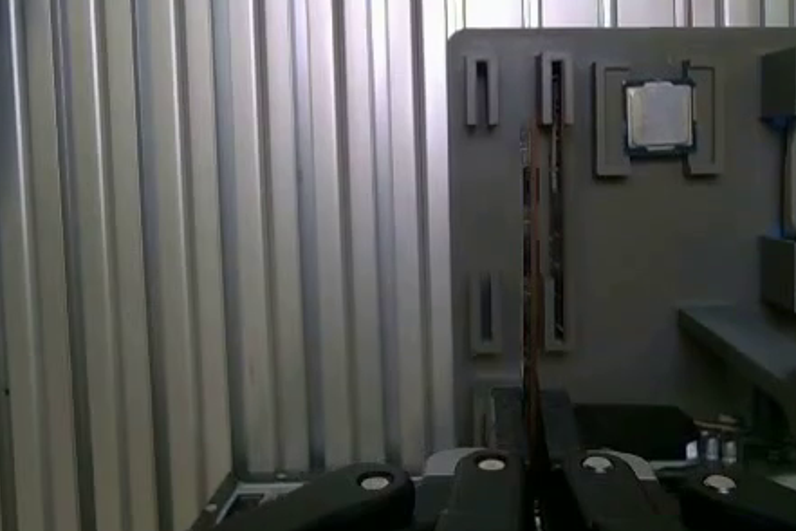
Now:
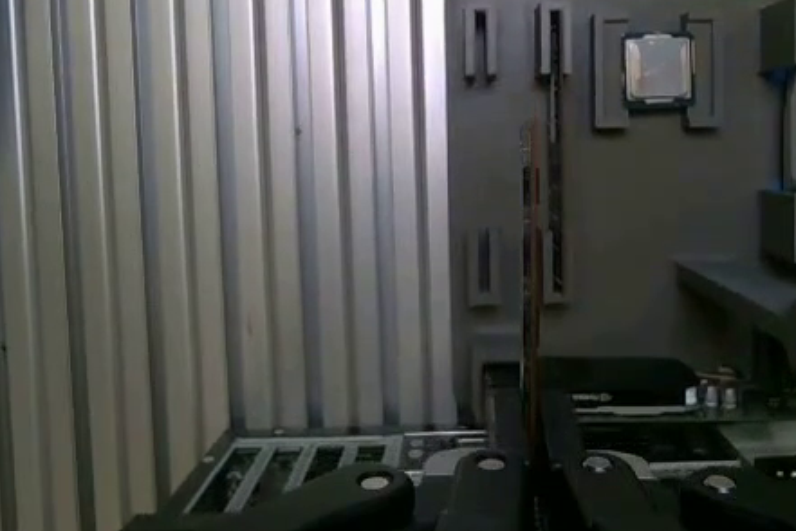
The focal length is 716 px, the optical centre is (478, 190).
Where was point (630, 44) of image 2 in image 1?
[632, 91]
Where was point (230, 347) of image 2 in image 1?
[232, 390]
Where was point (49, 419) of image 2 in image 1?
[52, 462]
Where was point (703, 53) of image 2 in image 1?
[704, 100]
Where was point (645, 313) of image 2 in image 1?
[645, 357]
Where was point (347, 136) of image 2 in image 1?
[349, 180]
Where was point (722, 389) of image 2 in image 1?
[723, 441]
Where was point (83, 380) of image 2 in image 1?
[86, 422]
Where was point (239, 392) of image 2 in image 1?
[241, 435]
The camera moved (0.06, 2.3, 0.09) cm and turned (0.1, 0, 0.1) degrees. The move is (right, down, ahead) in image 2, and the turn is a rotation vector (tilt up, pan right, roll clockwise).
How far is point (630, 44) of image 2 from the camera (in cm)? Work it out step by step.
Match in image 1: (632, 91)
Lens distortion: small
With the camera's turn undone = (632, 91) rotated by (-0.1, 0, -0.1) degrees = (632, 92)
Parallax in y = 92 - 44 = 48 px
Pixels from centre = 92 - 190 = -98 px
Depth = (focal length × move down - pixels from centre × move ahead) / parallax = (716 × 2.3 - (-98) × 0.09) / 48 = (1646.8 - (-8.82)) / 48 = 1655.62 / 48 = 34.5 cm
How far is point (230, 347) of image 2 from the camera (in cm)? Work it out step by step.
Match in image 1: (232, 390)
Lens distortion: small
With the camera's turn undone = (232, 390) rotated by (-0.1, 0, -0.1) degrees = (232, 392)
Parallax in y = 392 - 347 = 45 px
Pixels from centre = 392 - 190 = 202 px
Depth = (focal length × move down - pixels from centre × move ahead) / parallax = (716 × 2.3 - 202 × 0.09) / 45 = (1646.8 - 18.18) / 45 = 1628.62 / 45 = 36.2 cm
